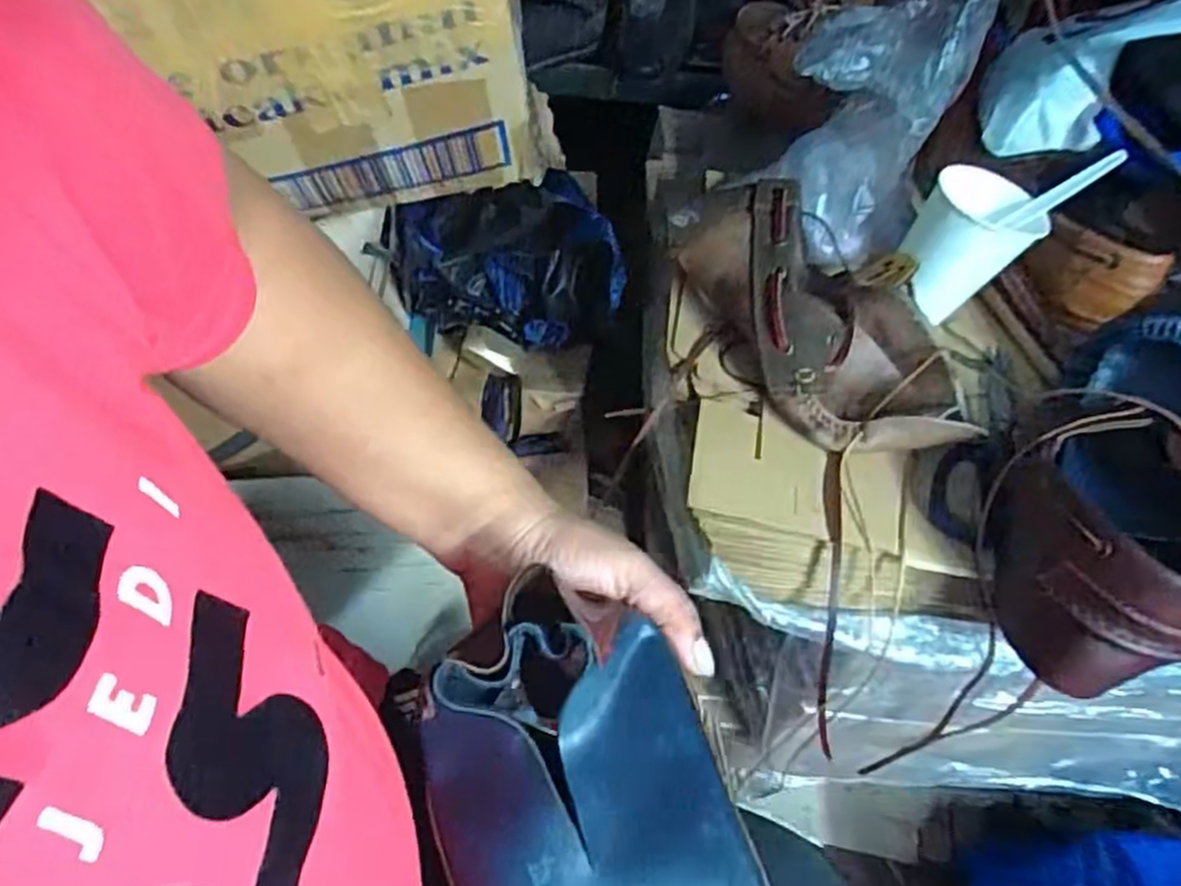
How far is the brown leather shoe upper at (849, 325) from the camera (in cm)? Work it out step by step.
Edge pixels: (746, 183), (913, 450)
Actual span ≈ 19.6 cm
Apparent span = sqrt((913 - 746)^2 + (450 - 183)^2) = 315 px
Focal length ≈ 770 px
Depth = focal length * actual span / apparent span = 770 * 19.6 / 315 = 47.9 cm
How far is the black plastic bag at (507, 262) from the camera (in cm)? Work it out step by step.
Edge pixels: (389, 263), (625, 263)
Actual span ≈ 18.4 cm
Apparent span = 625 - 389 = 236 px
Depth = focal length * actual span / apparent span = 770 * 18.4 / 236 = 60.0 cm
